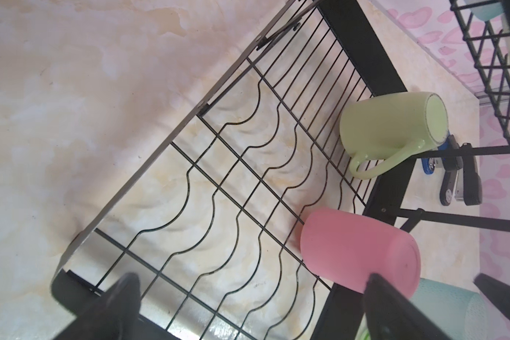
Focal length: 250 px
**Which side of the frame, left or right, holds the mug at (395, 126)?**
right

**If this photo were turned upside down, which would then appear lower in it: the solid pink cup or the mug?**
the mug

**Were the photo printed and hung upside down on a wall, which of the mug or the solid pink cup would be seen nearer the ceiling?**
the solid pink cup

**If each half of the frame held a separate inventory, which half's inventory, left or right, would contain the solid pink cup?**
right

